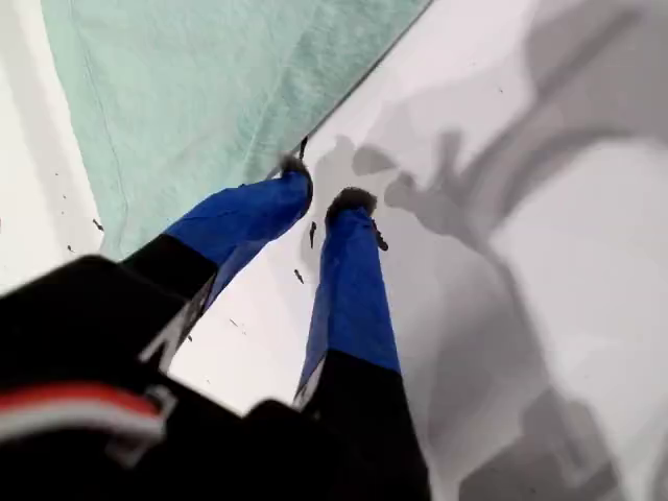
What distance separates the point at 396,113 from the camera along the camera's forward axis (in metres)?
0.178

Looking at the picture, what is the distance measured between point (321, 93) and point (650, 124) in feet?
0.333

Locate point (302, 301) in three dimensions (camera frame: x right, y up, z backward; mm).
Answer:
(-12, -22, -218)

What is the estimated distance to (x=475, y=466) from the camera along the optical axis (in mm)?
189

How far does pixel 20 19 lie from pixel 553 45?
260 mm

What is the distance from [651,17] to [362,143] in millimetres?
92

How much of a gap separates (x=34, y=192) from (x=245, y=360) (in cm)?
16.3

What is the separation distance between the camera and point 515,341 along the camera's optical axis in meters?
0.172

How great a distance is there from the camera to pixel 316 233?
20.6 centimetres

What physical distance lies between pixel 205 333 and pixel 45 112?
0.475ft

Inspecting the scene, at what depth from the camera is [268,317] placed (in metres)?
0.230

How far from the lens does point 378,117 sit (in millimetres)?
182

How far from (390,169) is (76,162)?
174 millimetres

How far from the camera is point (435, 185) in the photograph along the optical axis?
175 millimetres

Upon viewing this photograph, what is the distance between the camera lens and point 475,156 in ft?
0.545

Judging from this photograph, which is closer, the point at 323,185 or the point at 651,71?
the point at 651,71

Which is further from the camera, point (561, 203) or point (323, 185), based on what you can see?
point (323, 185)

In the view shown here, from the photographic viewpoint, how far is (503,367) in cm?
17.6

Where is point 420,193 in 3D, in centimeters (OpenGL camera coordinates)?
(3.1, 2.0, -17.9)

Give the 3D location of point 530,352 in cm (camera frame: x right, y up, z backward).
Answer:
(6.6, -3.4, -17.0)

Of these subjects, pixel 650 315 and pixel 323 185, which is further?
pixel 323 185
